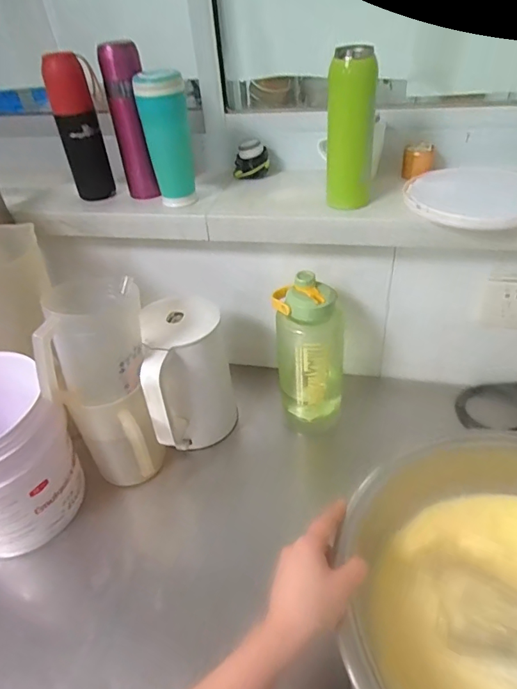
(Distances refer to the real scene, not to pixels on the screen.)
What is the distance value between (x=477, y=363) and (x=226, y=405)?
0.455 metres

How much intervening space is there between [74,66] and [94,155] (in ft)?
0.449

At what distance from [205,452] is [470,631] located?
18.81 inches

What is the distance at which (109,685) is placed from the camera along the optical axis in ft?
1.833

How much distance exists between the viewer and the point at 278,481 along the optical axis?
3.143 ft

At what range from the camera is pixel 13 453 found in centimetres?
59.8

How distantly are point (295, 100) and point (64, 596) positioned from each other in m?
0.899

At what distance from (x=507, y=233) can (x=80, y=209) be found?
2.272ft

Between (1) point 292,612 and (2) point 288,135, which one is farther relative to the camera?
(2) point 288,135

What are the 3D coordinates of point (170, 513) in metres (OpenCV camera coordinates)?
(-0.140, 0.270, 0.747)

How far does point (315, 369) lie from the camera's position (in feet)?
2.490

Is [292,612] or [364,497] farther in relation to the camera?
[364,497]

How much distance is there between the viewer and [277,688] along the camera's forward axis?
1.972 feet

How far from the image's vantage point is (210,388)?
2.637 ft

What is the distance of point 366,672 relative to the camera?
40.7cm

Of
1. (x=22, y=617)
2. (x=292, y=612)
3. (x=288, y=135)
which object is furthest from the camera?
(x=288, y=135)

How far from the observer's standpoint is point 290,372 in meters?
0.794

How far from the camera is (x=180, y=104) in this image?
72.4cm

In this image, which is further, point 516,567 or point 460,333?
point 460,333

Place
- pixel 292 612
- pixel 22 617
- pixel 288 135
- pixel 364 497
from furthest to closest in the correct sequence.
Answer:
pixel 288 135, pixel 22 617, pixel 364 497, pixel 292 612

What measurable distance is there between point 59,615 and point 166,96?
74.6cm

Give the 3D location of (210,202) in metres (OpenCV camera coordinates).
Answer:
(-0.082, -0.242, 0.801)

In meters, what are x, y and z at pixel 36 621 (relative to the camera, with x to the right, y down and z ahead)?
(-0.290, 0.362, 0.612)
